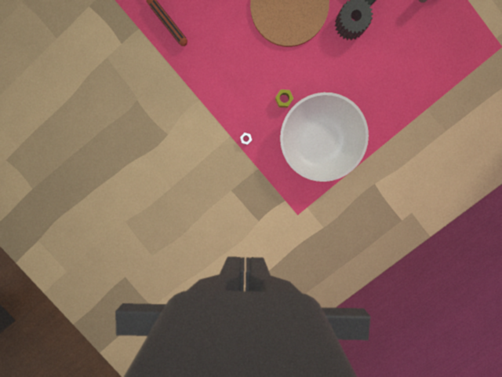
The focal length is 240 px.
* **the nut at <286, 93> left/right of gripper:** Right
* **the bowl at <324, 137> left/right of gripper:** Right
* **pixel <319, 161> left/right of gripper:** Right
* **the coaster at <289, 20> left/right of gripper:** Right
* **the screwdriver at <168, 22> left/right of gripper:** Left
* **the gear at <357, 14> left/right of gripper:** Right
